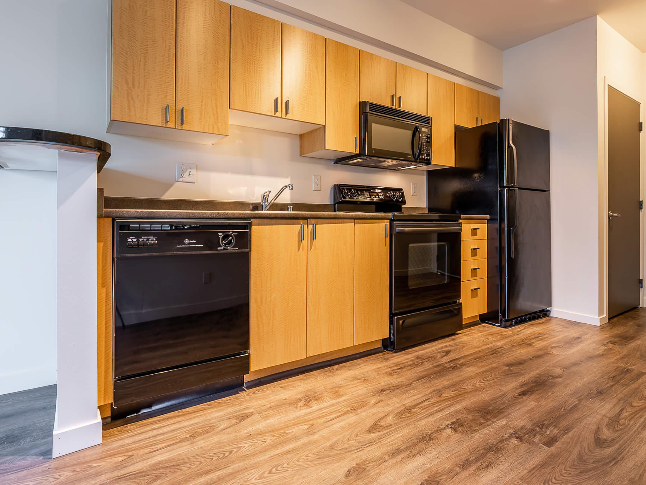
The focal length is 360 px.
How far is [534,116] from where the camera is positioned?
364 centimetres

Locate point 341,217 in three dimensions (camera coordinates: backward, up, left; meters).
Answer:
(-2.21, 0.15, -0.11)

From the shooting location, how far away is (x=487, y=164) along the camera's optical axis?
320 centimetres

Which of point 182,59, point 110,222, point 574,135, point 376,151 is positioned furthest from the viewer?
point 574,135

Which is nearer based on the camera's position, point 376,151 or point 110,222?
point 110,222

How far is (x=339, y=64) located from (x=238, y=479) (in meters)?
2.50

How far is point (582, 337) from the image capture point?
2.89 m

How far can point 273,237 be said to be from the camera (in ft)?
6.32

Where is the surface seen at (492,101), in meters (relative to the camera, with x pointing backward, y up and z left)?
(-3.85, 1.49, -1.79)

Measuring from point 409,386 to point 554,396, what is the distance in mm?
721

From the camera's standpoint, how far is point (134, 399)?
5.01 ft

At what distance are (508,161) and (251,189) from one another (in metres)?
2.17

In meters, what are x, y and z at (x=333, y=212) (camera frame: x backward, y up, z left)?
(-2.29, 0.19, -0.06)

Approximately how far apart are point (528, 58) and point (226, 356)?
13.3 feet

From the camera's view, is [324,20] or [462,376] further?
[324,20]

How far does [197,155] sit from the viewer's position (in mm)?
2274

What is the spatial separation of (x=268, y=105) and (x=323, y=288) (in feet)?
3.89

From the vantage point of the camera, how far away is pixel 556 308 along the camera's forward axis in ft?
11.6

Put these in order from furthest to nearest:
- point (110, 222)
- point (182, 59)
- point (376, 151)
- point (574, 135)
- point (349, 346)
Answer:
point (574, 135) > point (376, 151) > point (349, 346) > point (182, 59) > point (110, 222)

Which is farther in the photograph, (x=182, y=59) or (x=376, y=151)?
(x=376, y=151)

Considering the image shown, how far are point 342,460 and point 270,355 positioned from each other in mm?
721

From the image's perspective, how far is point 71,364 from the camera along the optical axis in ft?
4.35

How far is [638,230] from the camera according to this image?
153 inches
